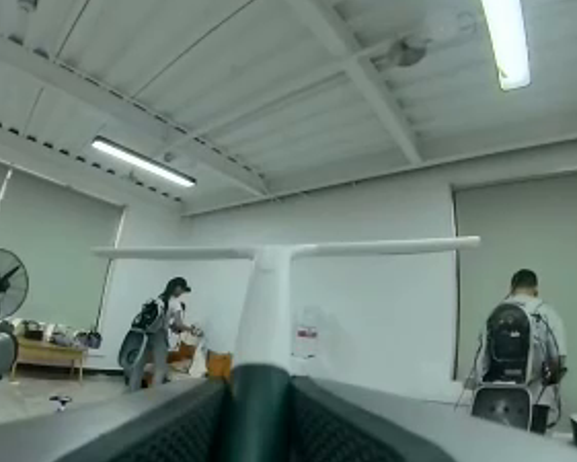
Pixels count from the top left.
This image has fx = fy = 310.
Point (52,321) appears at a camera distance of 3.3 m.
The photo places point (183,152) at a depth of 2.9 m.
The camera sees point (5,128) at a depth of 2.8 m.
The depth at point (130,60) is 2.0 m.
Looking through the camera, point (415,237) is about 2.8 m away.
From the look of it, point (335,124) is 2.6 m from the camera.
